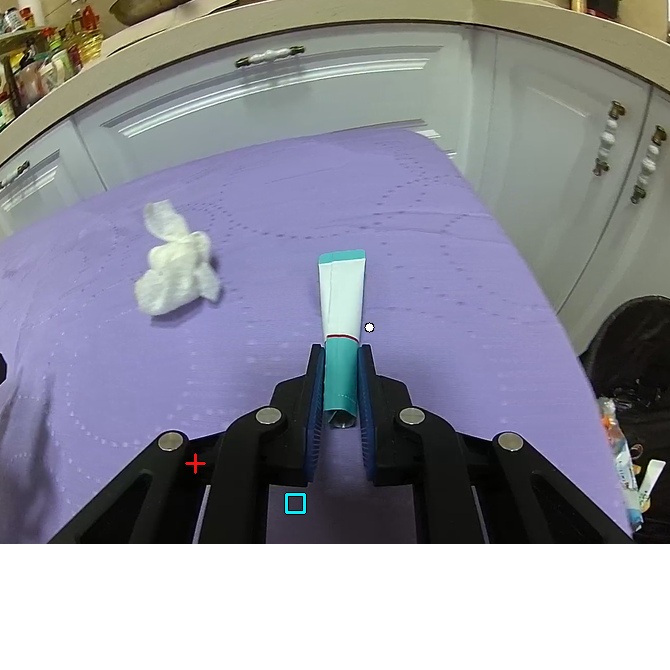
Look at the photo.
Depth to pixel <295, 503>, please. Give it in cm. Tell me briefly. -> The depth is 9.5 cm.
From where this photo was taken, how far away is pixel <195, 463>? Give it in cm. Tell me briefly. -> I'd say 6.1 cm.
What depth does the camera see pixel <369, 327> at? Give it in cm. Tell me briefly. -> The depth is 14.7 cm.
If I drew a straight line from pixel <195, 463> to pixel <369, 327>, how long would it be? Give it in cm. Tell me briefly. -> It comes to 10.1 cm.
